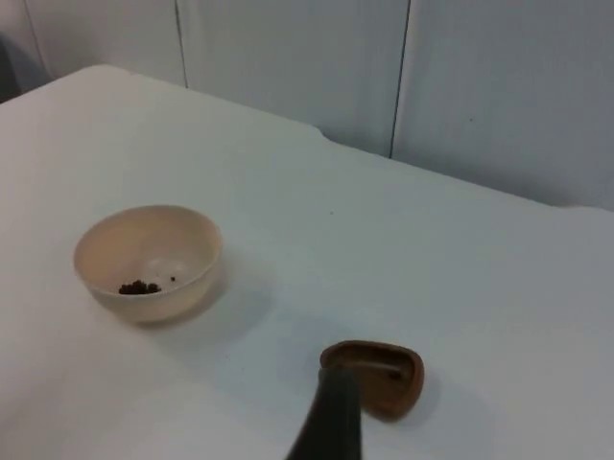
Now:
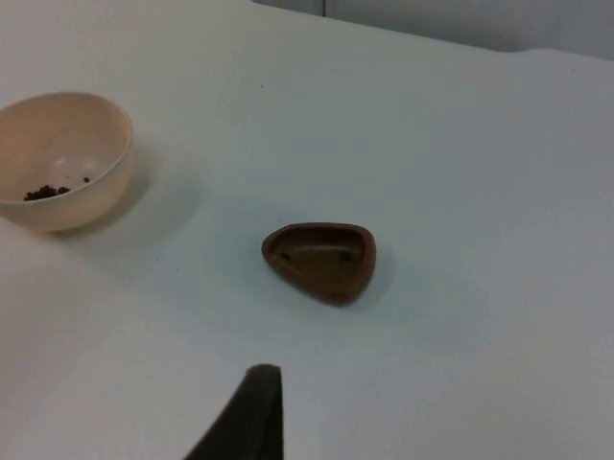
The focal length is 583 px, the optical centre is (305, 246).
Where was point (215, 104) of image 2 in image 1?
[288, 224]
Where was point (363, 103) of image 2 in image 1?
[419, 237]
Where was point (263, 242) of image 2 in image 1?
[322, 354]
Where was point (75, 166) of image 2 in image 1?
[165, 266]
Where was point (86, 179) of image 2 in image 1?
[173, 278]
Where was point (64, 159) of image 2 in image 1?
[156, 259]
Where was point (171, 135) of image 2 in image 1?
[248, 247]
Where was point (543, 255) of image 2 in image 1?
[580, 398]
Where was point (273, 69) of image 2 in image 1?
[342, 199]
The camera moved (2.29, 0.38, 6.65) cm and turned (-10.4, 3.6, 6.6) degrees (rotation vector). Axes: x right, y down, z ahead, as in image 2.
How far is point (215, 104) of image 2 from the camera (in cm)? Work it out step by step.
Match in image 1: (288, 224)
Lens distortion: small
Without the rotation = (288, 224) rotated by (10.4, -3.6, -6.6) degrees = (242, 120)
Parallax in x = 242 − 215 = 27 px
Pixels from centre = 242 − 305 = -63 px
Depth = (focal length × move right − pixels from centre × move ahead) / parallax = (583 × 2.29 − (-63) × 6.65) / 27 = (1335.07 − (-418.95)) / 27 = 1754.02 / 27 = 65.0 cm
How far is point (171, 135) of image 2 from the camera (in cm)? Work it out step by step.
Match in image 1: (248, 247)
Lens distortion: small
Without the rotation = (248, 247) rotated by (10.4, -3.6, -6.6) degrees = (204, 149)
Parallax in x = 204 − 171 = 33 px
Pixels from centre = 204 − 305 = -101 px
Depth = (focal length × move right − pixels from centre × move ahead) / parallax = (583 × 2.29 − (-101) × 6.65) / 33 = (1335.07 − (-671.65)) / 33 = 2006.72 / 33 = 60.8 cm
